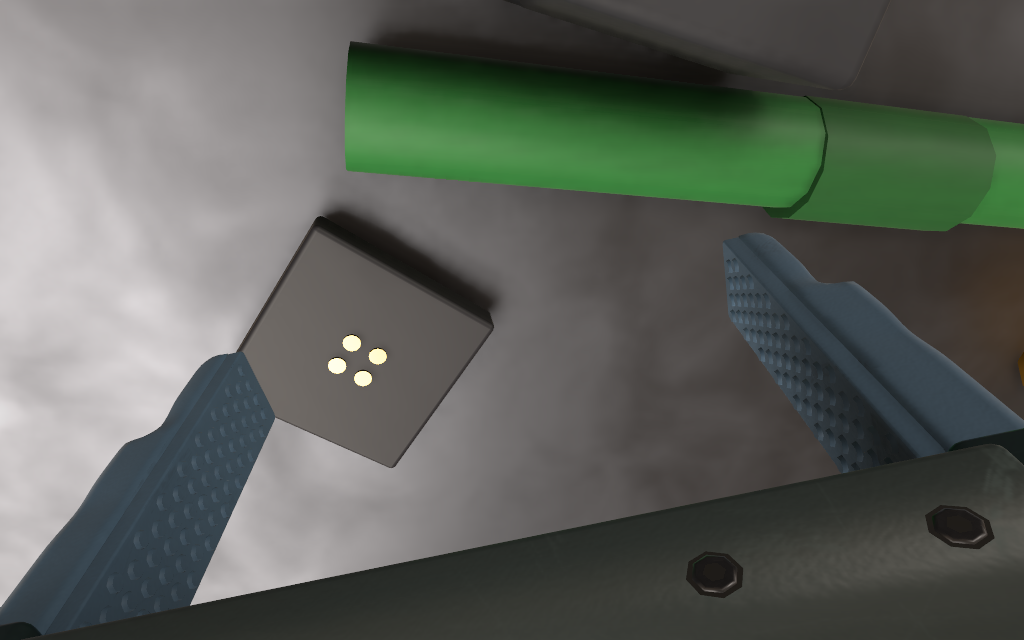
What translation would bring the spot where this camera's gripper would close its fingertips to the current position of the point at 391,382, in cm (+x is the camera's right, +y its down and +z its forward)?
(-3.7, 1.9, 7.9)

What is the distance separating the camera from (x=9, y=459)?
23.6 cm

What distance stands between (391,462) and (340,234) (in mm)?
89

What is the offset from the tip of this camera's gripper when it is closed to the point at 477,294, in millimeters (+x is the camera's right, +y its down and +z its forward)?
(-7, -12, 86)

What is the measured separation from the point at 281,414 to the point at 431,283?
70 mm

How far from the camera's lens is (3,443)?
0.233 metres

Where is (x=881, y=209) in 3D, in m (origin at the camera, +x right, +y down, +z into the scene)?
(0.119, -0.036, 0.211)

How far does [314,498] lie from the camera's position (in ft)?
0.866

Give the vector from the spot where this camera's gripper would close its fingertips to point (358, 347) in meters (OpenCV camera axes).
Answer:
(-0.046, 0.006, 0.071)

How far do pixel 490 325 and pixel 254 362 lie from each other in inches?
3.17

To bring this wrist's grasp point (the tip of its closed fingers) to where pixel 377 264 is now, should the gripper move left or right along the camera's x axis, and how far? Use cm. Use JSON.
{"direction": "left", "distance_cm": 3.8}

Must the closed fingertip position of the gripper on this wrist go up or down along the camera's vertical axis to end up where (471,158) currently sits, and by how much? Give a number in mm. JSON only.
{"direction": "up", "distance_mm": 48}

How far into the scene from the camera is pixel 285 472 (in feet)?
0.842

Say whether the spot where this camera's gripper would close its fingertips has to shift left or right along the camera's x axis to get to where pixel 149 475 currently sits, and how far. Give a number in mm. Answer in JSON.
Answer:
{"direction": "left", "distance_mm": 58}

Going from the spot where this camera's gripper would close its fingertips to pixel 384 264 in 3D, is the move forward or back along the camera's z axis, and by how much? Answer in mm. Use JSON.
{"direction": "forward", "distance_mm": 62}

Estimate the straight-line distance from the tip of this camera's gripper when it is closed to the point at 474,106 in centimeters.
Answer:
6.6

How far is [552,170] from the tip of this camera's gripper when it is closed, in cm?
6.3

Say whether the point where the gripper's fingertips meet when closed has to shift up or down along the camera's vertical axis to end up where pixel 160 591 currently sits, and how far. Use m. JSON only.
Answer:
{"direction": "down", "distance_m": 0.041}

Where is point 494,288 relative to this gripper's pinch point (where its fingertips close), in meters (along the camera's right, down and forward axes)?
(-0.001, -0.014, 0.086)

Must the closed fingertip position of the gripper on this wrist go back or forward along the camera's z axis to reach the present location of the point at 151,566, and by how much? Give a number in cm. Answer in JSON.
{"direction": "back", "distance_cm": 4.7}
